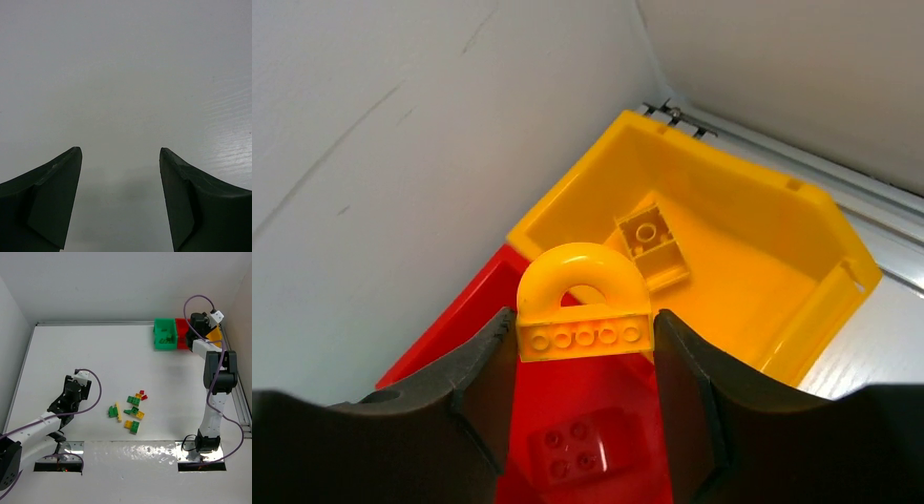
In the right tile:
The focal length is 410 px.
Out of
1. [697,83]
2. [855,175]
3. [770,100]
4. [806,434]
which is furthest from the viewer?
[697,83]

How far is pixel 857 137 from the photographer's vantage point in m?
0.308

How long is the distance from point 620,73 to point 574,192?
0.178 meters

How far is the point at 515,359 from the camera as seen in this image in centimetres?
12.8

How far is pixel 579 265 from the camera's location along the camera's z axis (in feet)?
0.454

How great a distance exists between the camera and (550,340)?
0.142 metres

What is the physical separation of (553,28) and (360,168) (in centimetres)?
17.7

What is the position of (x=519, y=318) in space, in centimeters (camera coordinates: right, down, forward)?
(-2.5, 2.2, 14.2)

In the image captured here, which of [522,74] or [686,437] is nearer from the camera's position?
[686,437]

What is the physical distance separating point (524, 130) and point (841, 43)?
234 mm

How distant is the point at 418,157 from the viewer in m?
0.296

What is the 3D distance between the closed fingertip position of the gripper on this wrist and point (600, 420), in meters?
0.113

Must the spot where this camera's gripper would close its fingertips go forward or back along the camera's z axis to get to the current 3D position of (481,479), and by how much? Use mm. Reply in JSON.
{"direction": "back", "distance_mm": 60}

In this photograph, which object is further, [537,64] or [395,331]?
[395,331]

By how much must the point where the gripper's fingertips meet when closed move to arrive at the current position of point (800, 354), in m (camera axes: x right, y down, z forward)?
(0.110, 0.029, 0.067)

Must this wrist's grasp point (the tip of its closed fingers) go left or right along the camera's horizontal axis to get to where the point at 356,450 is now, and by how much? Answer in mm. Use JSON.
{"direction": "left", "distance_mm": 26}

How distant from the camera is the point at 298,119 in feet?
0.774

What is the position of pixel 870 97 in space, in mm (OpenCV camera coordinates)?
(186, -106, 274)

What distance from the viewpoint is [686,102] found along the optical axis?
41.7cm

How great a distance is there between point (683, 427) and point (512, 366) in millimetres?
53

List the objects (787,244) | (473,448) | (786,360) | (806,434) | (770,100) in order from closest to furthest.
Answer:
1. (806,434)
2. (473,448)
3. (786,360)
4. (787,244)
5. (770,100)

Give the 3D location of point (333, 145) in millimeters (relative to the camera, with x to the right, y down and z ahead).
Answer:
(-162, -68, 255)

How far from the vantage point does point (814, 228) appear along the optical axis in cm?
22.1

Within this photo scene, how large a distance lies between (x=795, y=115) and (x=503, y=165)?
0.244m

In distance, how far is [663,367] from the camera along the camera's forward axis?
12.5 cm
